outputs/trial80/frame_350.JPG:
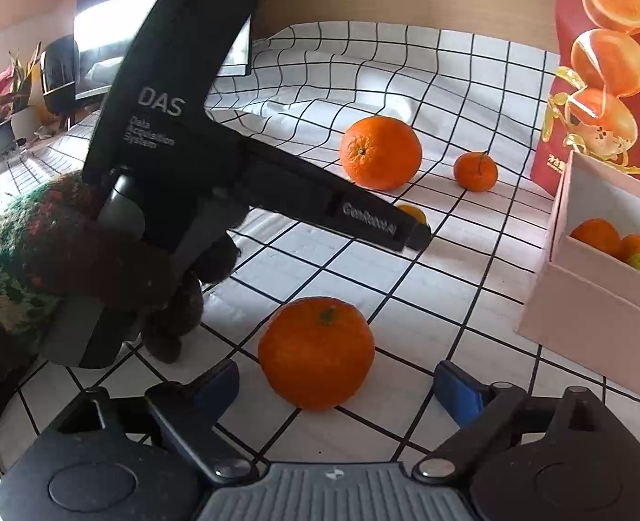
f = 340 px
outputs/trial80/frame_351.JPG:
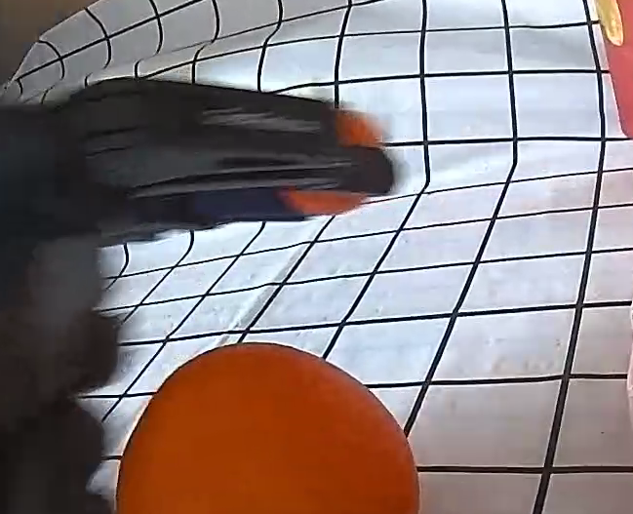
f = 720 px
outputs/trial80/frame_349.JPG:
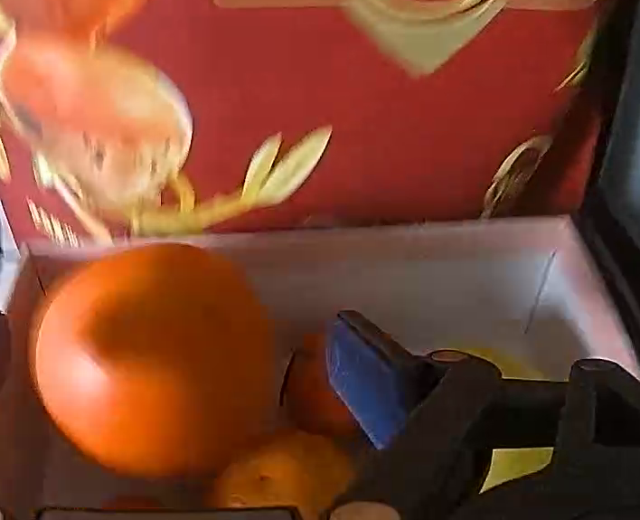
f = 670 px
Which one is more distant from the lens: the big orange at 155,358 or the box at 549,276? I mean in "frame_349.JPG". The box
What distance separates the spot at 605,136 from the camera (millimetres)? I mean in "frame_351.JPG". 368 mm
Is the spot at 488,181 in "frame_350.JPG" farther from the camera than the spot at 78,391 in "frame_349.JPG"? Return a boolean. True
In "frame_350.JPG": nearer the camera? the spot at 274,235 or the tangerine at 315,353 The tangerine at 315,353
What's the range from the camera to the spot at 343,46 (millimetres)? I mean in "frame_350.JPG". 463 mm
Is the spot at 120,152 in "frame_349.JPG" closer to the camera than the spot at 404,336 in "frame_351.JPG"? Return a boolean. True
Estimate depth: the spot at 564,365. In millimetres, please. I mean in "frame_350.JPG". 153 mm
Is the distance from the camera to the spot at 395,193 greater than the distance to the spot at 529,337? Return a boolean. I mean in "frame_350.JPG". True
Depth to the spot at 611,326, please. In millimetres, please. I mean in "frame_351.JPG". 233 mm
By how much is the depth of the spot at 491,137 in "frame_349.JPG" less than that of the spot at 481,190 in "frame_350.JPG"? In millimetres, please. 100 mm
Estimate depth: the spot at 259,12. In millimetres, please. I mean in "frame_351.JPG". 477 mm
